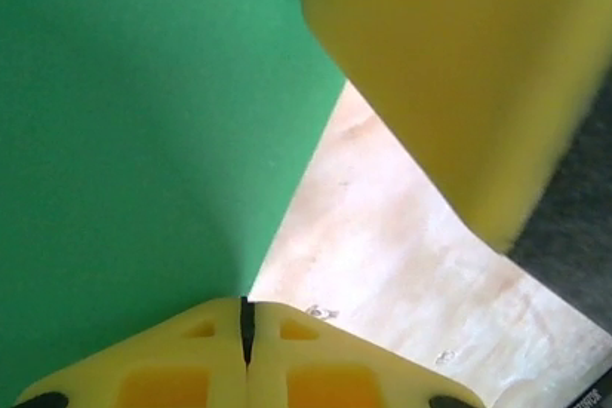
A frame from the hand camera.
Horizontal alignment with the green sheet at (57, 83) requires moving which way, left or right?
left

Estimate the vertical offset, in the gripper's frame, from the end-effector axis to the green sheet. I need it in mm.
up 47 millimetres

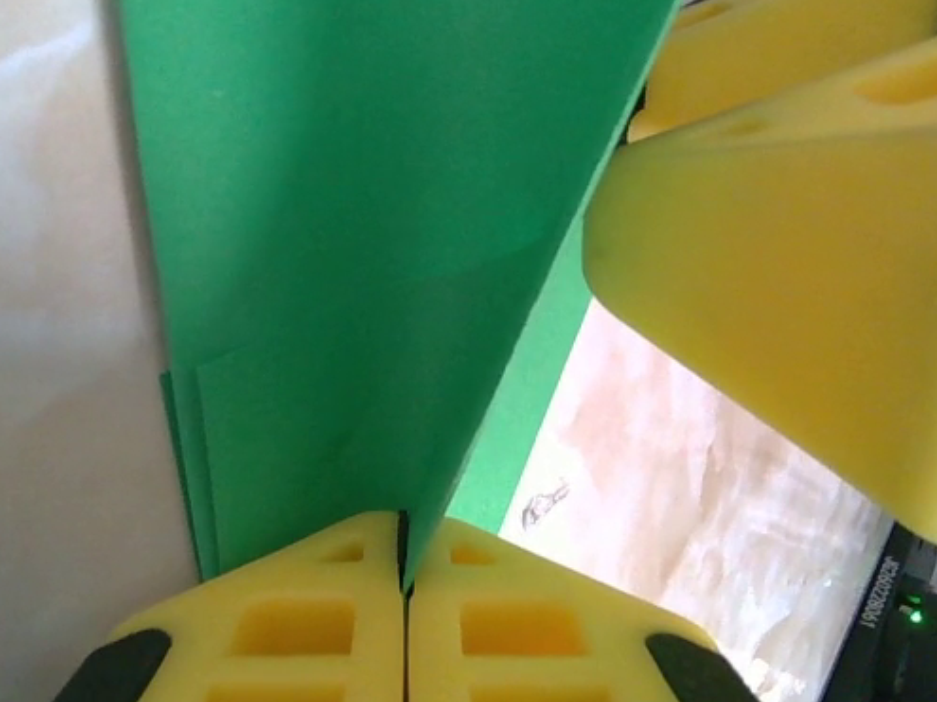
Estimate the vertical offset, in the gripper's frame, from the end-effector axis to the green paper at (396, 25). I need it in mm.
up 62 millimetres

